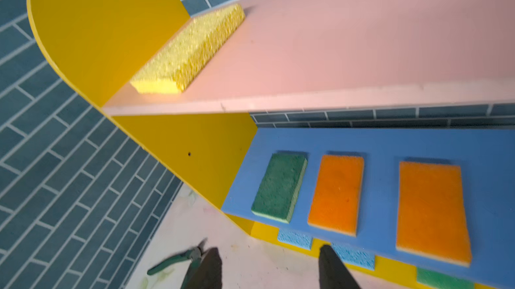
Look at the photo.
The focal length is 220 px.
Input: Which side edge of the image, right or left, would the orange sponge @ (433, 235) reach first if pushed sideways along the shortest route out?
1) left 2) right
Output: 2
Input: From the camera's view, the orange sponge @ (433, 235) is not on which side of the yellow sponge @ (172, 69): left or right?
1) left 2) right
Output: 1
Input: If someone viewed this photo upside down, would the orange sponge @ (433, 235) look lower than the yellow sponge @ (172, 69) to them?
1) no 2) yes
Output: 1
Input: If the photo were flipped vertically, which side would the pink top board @ (442, 20) be on, left or right?
1) left 2) right
Output: 2
Input: Cutting away the image from the bottom up, is the yellow sponge @ (172, 69) gone before the orange sponge @ (433, 235)?
1) no 2) yes
Output: 1
